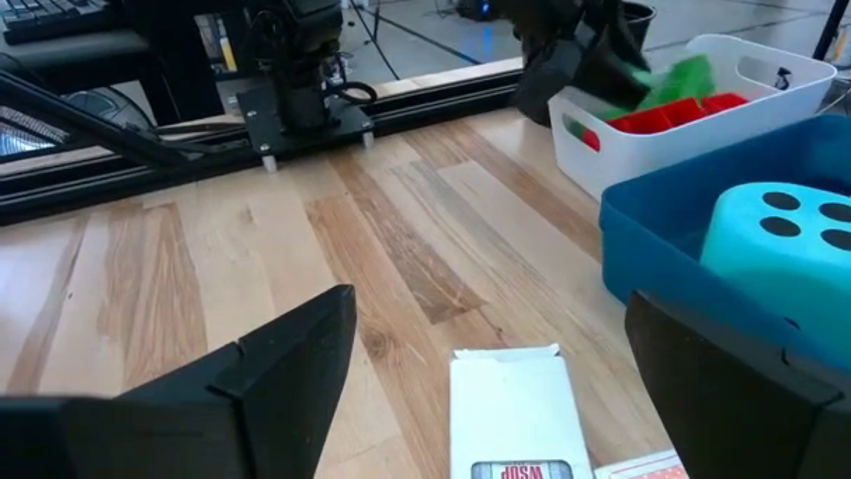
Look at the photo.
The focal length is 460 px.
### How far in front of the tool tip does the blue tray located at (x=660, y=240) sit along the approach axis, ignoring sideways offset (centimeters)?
12.8 cm.

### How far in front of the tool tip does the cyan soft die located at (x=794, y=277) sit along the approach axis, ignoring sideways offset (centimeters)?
8.9 cm.

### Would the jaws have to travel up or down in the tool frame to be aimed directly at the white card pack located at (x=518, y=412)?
Down.

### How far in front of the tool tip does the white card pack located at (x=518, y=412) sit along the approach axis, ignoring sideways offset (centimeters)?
7.7 cm.

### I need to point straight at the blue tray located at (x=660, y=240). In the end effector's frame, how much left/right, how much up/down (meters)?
Right by 0.101 m, then down by 0.036 m.

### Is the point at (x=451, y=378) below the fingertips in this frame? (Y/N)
Y.

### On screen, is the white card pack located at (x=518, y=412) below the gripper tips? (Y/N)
Y.

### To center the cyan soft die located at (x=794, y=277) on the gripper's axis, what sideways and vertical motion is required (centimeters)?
Right by 14.5 cm, then down by 3.7 cm.

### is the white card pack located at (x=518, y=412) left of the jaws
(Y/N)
N.

